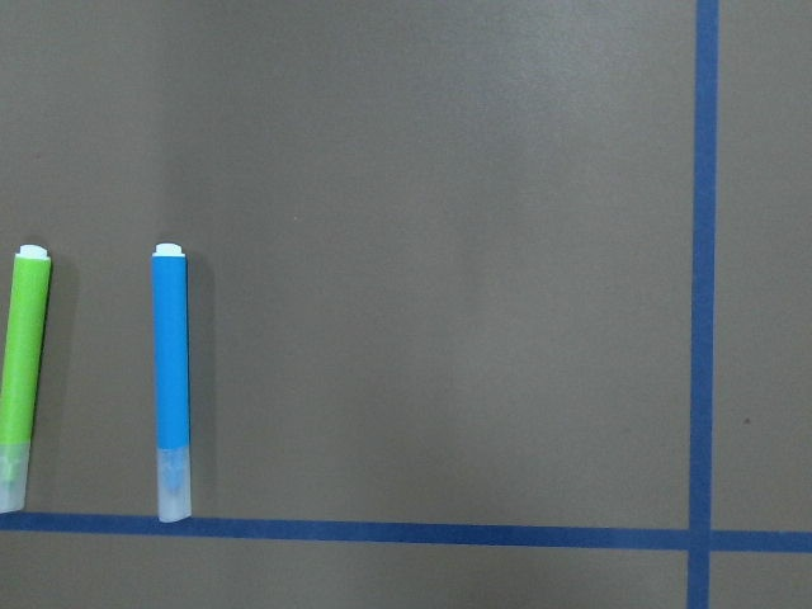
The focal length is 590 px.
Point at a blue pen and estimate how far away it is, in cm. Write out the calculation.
Location: (168, 259)
Edges: (168, 244), (175, 520)
Apparent size = √((175 − 168)² + (520 − 244)²) = 276 px
Real size ≈ 13.4 cm
Distance = focal length × real size / apparent size = 590 × 13.4 / 276 = 28.6 cm
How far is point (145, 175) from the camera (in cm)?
29.2
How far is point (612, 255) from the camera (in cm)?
27.7
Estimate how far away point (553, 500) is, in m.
0.283
